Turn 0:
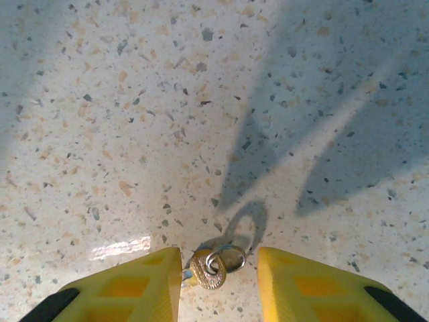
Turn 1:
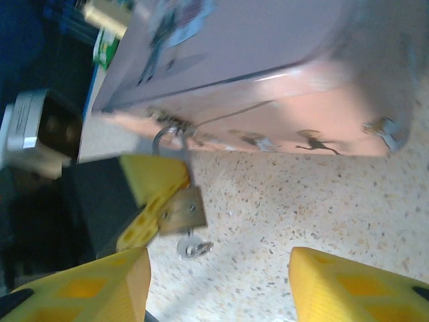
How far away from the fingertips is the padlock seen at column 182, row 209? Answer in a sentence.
It measures 68 millimetres.

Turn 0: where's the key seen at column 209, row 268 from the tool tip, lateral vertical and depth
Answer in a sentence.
4 millimetres to the left, 8 millimetres down and 4 millimetres forward to get there.

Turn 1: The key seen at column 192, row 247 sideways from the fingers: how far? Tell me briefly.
Maybe 15 millimetres to the left.

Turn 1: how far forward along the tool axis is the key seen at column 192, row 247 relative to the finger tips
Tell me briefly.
Around 47 millimetres to go.

